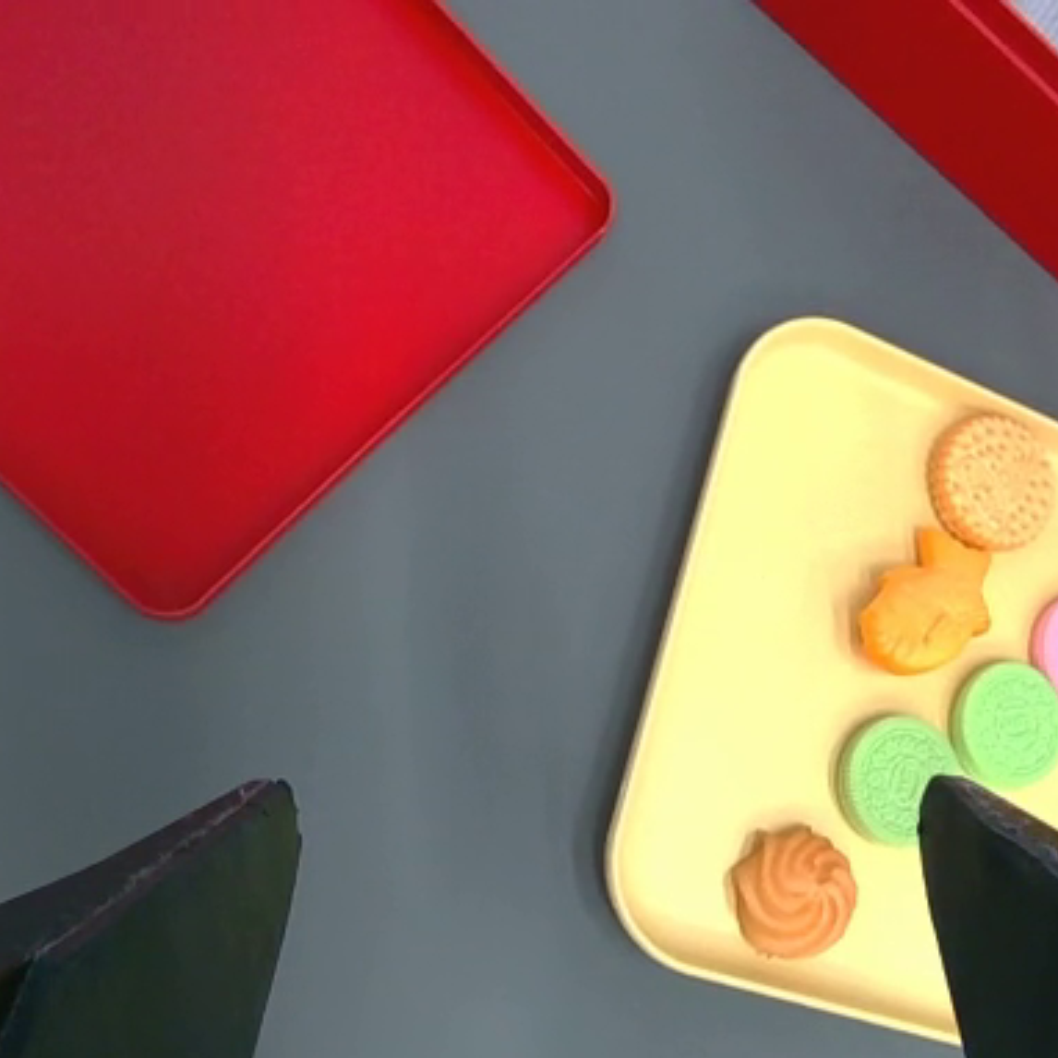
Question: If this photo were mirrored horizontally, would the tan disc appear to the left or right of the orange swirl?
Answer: left

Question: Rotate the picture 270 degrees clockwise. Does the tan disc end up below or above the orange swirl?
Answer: above

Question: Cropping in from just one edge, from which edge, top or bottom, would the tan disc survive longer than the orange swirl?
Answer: bottom

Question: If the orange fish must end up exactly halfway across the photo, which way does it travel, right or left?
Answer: left

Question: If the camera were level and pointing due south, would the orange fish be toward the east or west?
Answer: west

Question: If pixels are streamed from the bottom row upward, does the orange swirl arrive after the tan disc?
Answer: no

